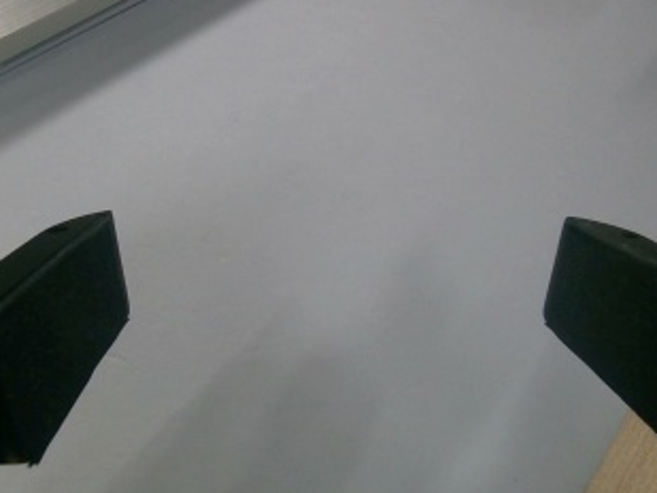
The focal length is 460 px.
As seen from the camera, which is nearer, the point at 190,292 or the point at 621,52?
the point at 190,292

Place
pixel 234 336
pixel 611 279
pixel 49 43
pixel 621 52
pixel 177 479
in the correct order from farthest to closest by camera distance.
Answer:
pixel 621 52
pixel 49 43
pixel 234 336
pixel 177 479
pixel 611 279

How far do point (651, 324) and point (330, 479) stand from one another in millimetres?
84

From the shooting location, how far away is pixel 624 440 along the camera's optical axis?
13.0cm

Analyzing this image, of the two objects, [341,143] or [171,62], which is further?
[171,62]

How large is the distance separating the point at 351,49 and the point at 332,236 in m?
0.107

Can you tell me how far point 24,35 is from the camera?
7.67 inches

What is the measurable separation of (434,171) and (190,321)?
0.348 ft

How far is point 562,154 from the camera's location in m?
0.189

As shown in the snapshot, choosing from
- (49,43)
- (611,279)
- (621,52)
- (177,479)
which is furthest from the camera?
(621,52)

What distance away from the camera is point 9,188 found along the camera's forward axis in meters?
0.166

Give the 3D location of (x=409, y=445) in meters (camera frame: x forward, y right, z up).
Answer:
(0.126, 0.022, -0.054)

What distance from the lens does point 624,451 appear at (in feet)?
0.421

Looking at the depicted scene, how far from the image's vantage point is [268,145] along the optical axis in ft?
0.601

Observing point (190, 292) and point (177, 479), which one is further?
point (190, 292)

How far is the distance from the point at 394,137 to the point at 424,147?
0.013 meters

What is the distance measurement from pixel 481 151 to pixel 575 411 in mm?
100

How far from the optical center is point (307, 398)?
0.431ft

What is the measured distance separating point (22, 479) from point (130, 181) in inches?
4.00

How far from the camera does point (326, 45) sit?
220mm

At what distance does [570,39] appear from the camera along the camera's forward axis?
231 mm

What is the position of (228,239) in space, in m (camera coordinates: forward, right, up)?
(0.159, -0.035, 0.003)

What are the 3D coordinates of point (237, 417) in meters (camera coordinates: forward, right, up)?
(0.127, -0.026, -0.048)
